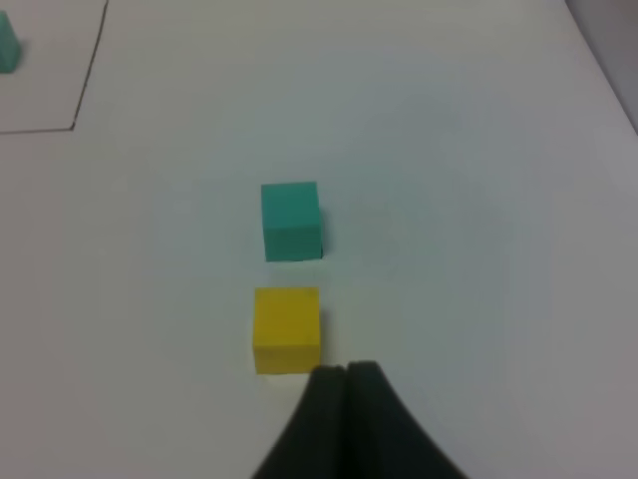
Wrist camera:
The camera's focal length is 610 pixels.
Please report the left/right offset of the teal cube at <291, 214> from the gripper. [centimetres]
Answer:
Left 1.4 cm
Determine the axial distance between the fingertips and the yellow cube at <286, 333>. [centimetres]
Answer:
21.3 cm
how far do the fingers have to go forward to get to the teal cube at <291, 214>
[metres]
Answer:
0.293 m
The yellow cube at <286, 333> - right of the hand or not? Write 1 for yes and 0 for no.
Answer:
0
